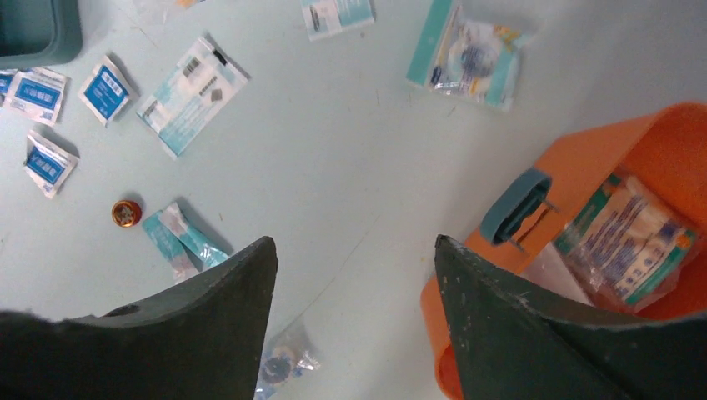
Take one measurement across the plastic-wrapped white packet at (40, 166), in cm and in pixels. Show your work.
Real span: about 4.1 cm
Edges: (33, 179), (55, 144)
Span in the image = sqrt((55 - 33)^2 + (179 - 144)^2) = 41 px
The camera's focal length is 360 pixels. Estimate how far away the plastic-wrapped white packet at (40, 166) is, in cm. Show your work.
Distance from the camera = focal length * real span / span in the image = 360 * 4.1 / 41 = 36.0 cm
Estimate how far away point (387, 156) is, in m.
0.325
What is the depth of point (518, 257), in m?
0.204
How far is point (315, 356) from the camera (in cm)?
34.3
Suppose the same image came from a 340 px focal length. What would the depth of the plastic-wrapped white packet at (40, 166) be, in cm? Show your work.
Distance from the camera = focal length * real span / span in the image = 340 * 4.1 / 41 = 34.0 cm
